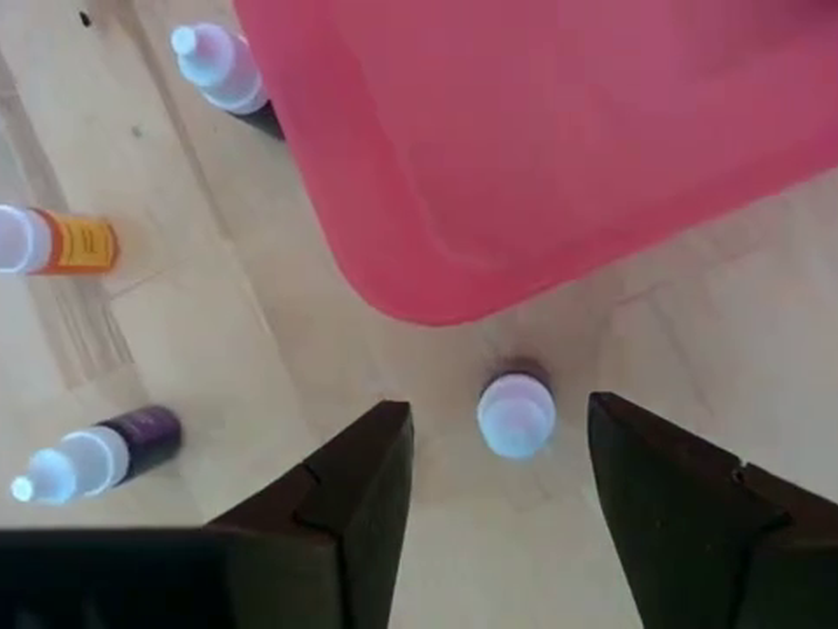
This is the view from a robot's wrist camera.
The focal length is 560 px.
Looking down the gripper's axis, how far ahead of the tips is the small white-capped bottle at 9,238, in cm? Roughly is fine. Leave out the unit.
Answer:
5
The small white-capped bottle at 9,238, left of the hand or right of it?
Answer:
left
